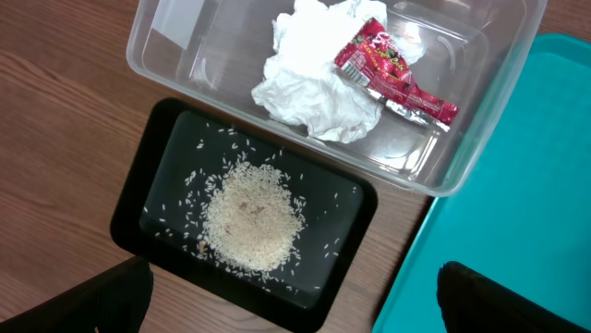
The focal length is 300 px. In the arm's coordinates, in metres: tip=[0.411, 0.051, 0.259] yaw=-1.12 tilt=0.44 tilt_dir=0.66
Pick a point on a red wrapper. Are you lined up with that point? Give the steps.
Red wrapper: at (370, 60)
Where the gripper would land: (317, 191)
Offset right in the picture ≈ 0.055 m
Offset up in the picture ≈ 0.142 m
Picture right, in the arm's axes = (cos(yaw), sin(yaw)) = (cos(-1.12), sin(-1.12)) = (0.436, -0.900)
Picture up, in the arm's axes = (-sin(yaw), cos(yaw)) = (0.900, 0.436)
Move = offset right × picture right + offset up × picture up = 0.055 × (0.436, -0.900) + 0.142 × (0.900, 0.436) = (0.152, 0.012) m
Goal = tip + move = (0.411, 0.051) + (0.152, 0.012) = (0.563, 0.063) m
Length of the move = √(0.152² + 0.012²) = 0.152 m
Lined up (within 0.02 m)? 0.152 ≥ 0.02, so no
